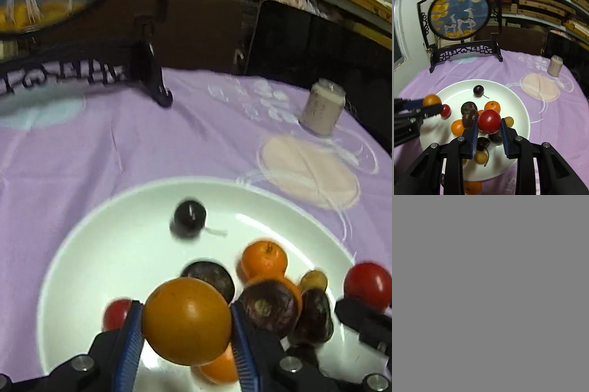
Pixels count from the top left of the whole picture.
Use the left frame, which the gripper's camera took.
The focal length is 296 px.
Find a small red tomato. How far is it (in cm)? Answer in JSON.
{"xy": [116, 313], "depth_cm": 17.3}
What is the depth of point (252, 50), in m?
0.926
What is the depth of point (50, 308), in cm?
16.6
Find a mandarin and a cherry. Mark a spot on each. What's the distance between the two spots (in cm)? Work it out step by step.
Mandarin: pixel (263, 258), depth ~ 22.0 cm
Cherry: pixel (188, 217), depth ~ 23.8 cm
Offset across the image ~ 6.6 cm
Depth offset = 23.8 - 22.0 = 1.8 cm
Total distance = sqrt(offset across the image**2 + depth offset**2) = sqrt(6.6**2 + 1.8**2) = 6.8 cm
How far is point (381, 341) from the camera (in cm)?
10.6
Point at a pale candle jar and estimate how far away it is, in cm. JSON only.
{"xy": [323, 106], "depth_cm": 42.2}
